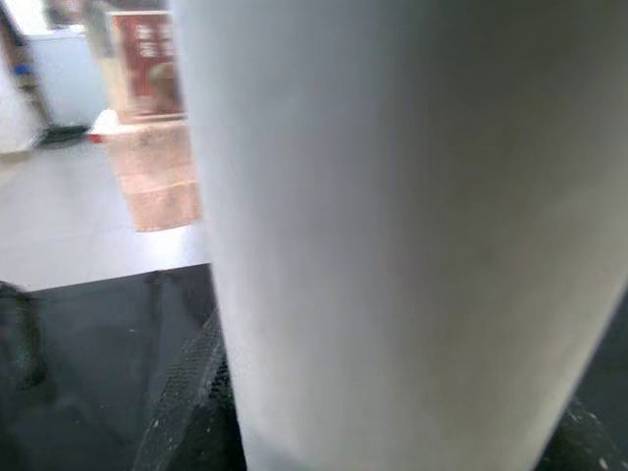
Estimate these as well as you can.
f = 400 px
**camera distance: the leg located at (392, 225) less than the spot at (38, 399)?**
yep

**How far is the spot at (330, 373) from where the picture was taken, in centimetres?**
5.6 cm

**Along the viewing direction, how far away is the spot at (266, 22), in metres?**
0.038 m

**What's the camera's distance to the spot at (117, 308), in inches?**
12.1 in

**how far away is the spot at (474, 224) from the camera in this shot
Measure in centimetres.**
4.4 cm

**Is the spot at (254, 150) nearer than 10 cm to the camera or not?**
yep

